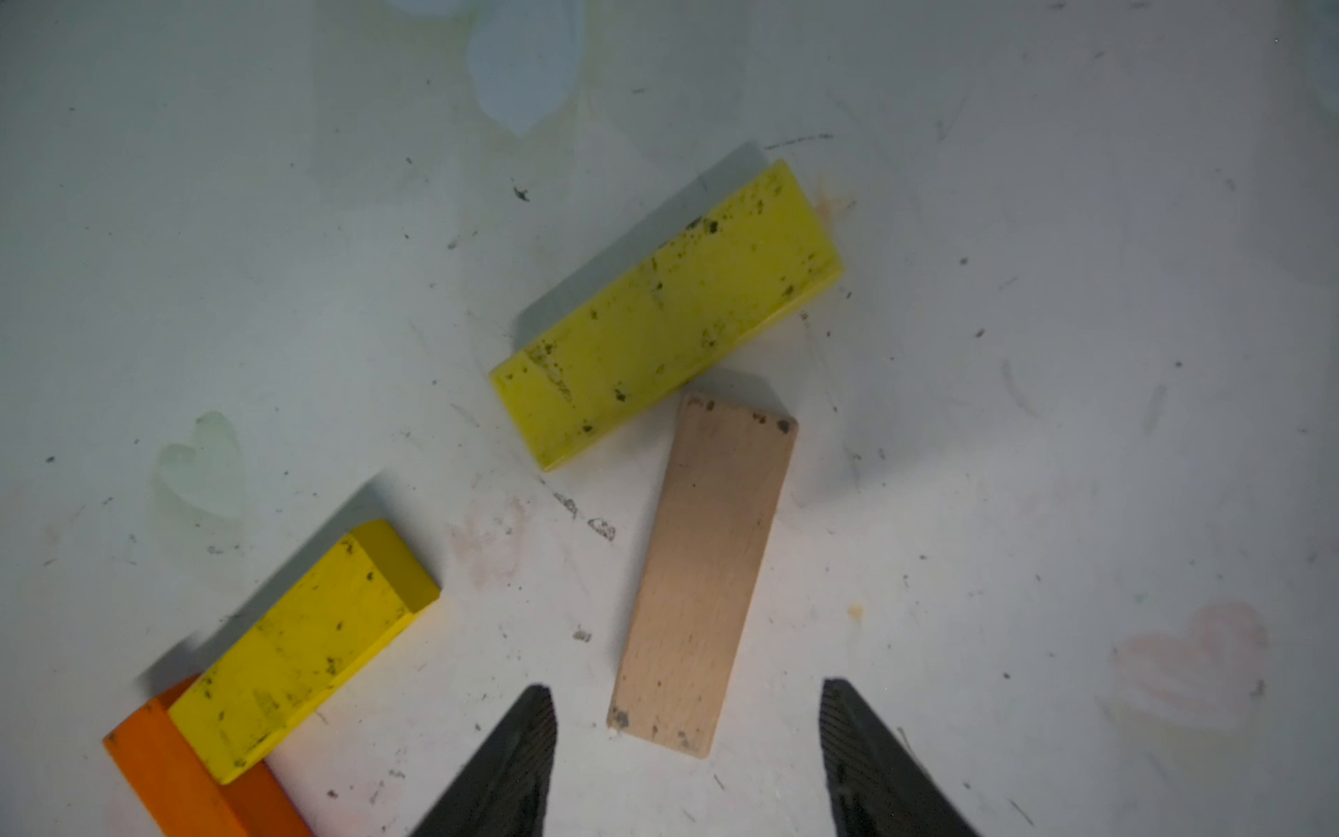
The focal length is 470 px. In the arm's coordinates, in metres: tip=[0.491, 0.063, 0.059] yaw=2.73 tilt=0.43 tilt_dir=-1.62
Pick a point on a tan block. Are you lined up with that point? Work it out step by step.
Tan block: pixel (706, 572)
Spot straight below the gripper: (697, 628)
Gap right in the image ≈ 0.003 m
Gap up in the image ≈ 0.014 m
Image right, in the arm's axes = (cos(yaw), sin(yaw)) = (cos(2.73), sin(2.73)) = (-0.916, 0.400)
Image up, in the arm's axes = (-sin(yaw), cos(yaw)) = (-0.400, -0.916)
Move = gap right · image right + gap up · image up = 0.003 · (-0.916, 0.400) + 0.014 · (-0.400, -0.916) = (-0.008, -0.012) m
New position = tip + move = (0.491, 0.063) + (-0.008, -0.012) = (0.483, 0.051) m
Length of the move = √((-0.008)² + (-0.012)²) = 0.014 m
Lined up (within 0.02 m)? 0.014 < 0.02, so yes
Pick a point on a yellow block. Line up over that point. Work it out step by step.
Yellow block: pixel (667, 311)
Spot straight below the gripper: (697, 628)
Gap right in the image ≈ -0.009 m
Gap up in the image ≈ 0.078 m
Image right, in the arm's axes = (cos(yaw), sin(yaw)) = (cos(2.73), sin(2.73)) = (-0.916, 0.400)
Image up, in the arm's axes = (-sin(yaw), cos(yaw)) = (-0.400, -0.916)
Move = gap right · image right + gap up · image up = -0.009 · (-0.916, 0.400) + 0.078 · (-0.400, -0.916) = (-0.023, -0.075) m
New position = tip + move = (0.491, 0.063) + (-0.023, -0.075) = (0.468, -0.012) m
Length of the move = √((-0.023)² + (-0.075)²) = 0.078 m
Lined up before moving (within 0.02 m)? 0.078 ≥ 0.02, so no
